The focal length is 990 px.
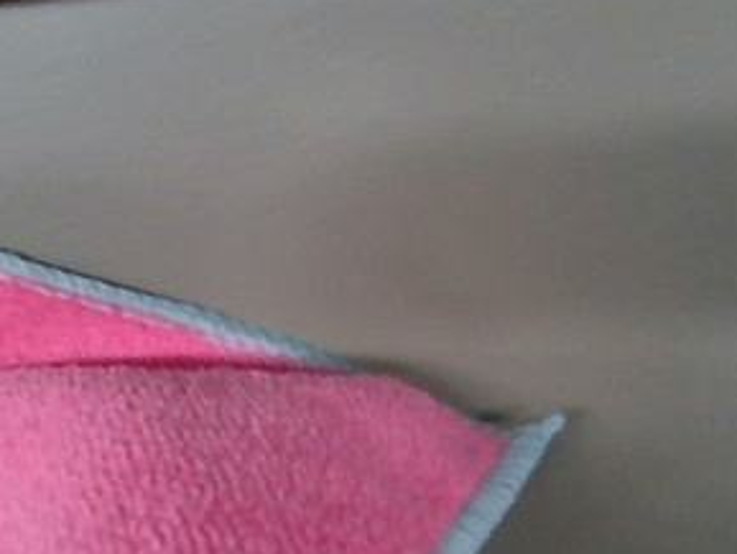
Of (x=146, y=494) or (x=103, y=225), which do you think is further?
(x=103, y=225)

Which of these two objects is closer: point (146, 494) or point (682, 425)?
point (146, 494)

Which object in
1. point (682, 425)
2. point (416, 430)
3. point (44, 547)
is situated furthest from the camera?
point (682, 425)

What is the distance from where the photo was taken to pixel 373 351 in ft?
0.591

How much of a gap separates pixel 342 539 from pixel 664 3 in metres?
0.098

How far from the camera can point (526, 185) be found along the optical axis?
0.172 metres

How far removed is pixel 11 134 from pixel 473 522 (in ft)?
0.351

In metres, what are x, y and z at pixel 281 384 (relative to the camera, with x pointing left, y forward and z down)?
(0.014, 0.154, 0.017)

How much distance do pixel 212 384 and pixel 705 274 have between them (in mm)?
84

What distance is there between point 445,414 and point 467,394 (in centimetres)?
1.8

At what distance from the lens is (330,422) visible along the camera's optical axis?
0.485 ft

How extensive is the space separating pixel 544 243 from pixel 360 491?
5.9 centimetres

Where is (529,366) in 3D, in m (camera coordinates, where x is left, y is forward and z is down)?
(-0.028, 0.178, 0.016)

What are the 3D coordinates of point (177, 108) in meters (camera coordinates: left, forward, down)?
(0.034, 0.174, -0.029)

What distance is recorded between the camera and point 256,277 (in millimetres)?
179

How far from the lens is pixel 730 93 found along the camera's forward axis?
16.6 centimetres

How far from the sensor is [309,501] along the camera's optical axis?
13.2cm

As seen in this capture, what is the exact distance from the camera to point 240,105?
17.3cm

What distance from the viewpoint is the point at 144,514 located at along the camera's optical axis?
4.86 inches

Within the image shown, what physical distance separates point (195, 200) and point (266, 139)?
1.7 centimetres

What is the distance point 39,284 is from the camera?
0.579 feet

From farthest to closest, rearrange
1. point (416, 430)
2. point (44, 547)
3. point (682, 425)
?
point (682, 425)
point (416, 430)
point (44, 547)
